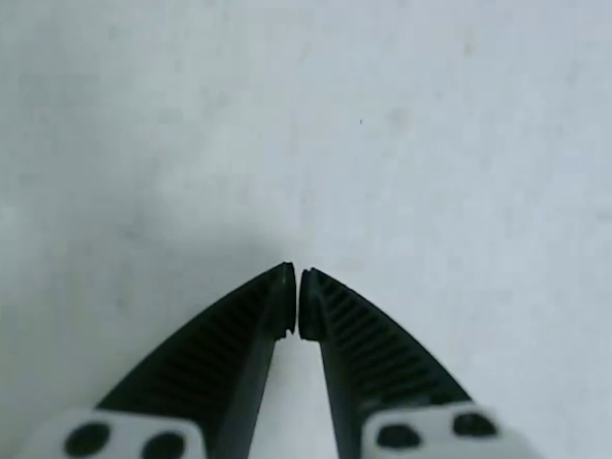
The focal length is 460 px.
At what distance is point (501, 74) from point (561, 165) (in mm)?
39

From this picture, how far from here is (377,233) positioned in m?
0.156

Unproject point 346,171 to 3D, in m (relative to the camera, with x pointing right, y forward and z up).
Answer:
(0.014, 0.159, 0.020)

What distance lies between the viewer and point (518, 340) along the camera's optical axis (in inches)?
5.98

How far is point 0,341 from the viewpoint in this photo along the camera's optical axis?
14.6 cm

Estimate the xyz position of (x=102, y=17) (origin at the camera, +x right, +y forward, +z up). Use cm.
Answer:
(-7.1, 16.5, 7.4)

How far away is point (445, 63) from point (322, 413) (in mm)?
127

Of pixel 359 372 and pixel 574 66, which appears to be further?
pixel 574 66

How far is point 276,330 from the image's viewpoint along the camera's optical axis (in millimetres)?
122

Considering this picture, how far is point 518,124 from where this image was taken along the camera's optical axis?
0.163 m

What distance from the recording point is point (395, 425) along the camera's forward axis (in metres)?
0.079

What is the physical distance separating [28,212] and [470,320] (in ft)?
0.484

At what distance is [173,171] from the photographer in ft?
0.517

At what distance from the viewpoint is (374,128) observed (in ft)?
0.531

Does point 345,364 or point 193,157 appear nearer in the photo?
point 345,364

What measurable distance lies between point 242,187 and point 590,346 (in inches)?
5.04

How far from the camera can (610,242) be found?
0.519ft

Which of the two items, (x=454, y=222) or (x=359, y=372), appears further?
(x=454, y=222)

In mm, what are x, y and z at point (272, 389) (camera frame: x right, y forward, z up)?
(-10, 145, -49)

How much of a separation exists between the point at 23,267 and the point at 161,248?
0.043m

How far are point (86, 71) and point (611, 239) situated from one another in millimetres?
190
